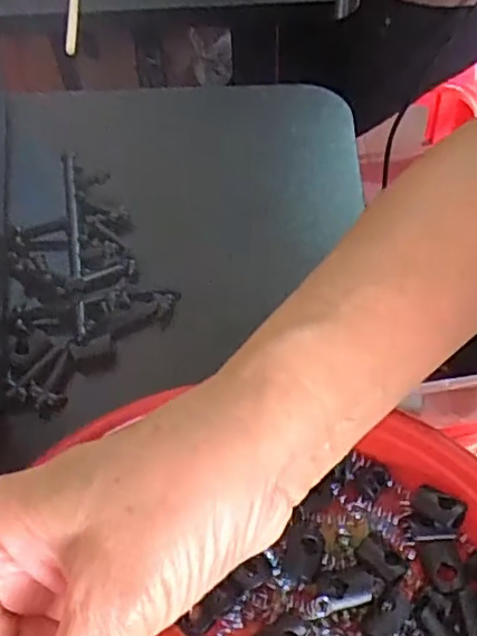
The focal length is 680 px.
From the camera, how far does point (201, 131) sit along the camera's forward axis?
0.412 meters

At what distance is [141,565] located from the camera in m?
0.162

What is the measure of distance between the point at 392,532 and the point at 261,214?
0.738 ft

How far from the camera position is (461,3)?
79.0cm

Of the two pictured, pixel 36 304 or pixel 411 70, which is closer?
pixel 36 304

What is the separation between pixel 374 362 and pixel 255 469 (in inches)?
2.37

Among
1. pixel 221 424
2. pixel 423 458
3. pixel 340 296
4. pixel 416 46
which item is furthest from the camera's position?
pixel 416 46

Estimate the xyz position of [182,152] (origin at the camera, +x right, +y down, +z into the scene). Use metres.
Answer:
(-0.033, -0.097, 0.414)

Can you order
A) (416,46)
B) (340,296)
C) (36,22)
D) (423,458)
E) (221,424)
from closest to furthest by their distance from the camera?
1. (221,424)
2. (340,296)
3. (423,458)
4. (36,22)
5. (416,46)

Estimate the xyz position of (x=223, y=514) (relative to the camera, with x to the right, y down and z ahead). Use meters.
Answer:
(-0.004, 0.051, 0.172)

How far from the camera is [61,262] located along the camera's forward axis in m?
0.358

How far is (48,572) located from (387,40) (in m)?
0.759

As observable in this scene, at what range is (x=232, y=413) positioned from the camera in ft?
0.600

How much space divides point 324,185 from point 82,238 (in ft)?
0.475

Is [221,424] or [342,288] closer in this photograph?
[221,424]

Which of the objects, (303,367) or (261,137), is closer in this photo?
(303,367)

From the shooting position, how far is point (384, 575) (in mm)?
252

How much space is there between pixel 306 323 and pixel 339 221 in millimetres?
225

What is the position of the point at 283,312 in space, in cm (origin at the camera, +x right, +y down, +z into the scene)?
(1.4, -0.1, 20.9)

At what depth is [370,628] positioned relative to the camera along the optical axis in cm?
24.2

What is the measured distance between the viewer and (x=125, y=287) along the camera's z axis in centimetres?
34.2

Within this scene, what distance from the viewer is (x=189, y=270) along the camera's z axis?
17.97 inches

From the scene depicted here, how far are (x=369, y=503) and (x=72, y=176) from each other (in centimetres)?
23.5
